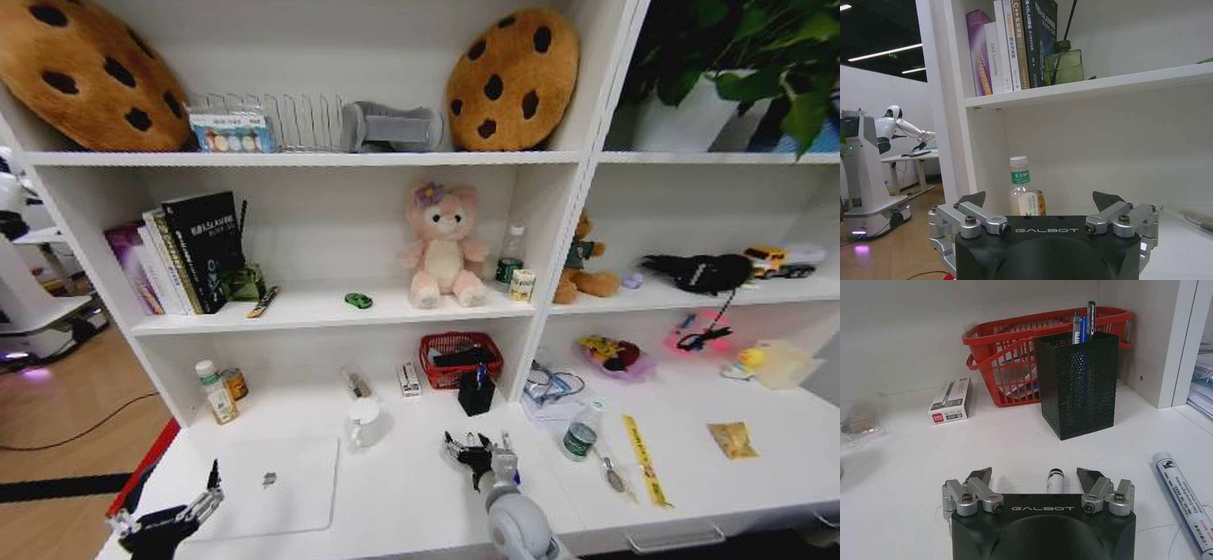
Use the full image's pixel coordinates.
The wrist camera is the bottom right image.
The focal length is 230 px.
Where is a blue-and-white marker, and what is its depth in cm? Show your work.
Location: (1184, 499)
Edges: (1178, 509), (1198, 500)
Size in the image = √((1198 - 1178)² + (509 - 500)²) = 22 px
Physical size ≈ 1.5 cm
Distance from the camera = focal length · physical size / size in the image = 230 · 1.5 / 22 = 15.7 cm
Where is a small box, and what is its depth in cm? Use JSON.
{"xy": [949, 399], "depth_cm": 37.7}
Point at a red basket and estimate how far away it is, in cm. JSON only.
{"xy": [1015, 350], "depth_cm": 31.6}
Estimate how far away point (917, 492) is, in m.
0.23
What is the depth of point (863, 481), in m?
0.26
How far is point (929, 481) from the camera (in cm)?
24.5
